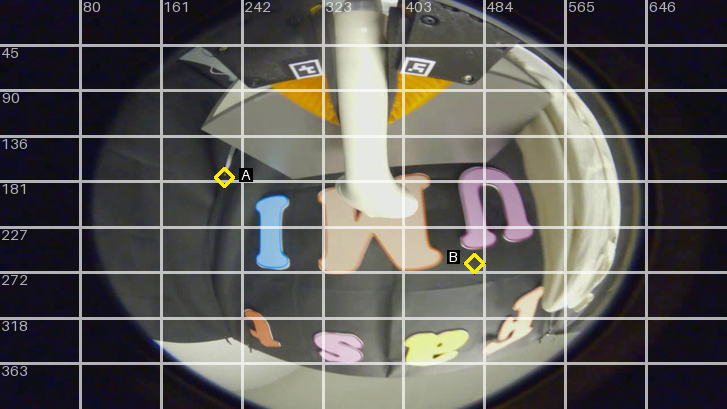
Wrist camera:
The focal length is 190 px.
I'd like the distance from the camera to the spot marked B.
436 mm.
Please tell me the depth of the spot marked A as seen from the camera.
787 mm.
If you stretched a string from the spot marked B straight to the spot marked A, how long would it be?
1150 mm.
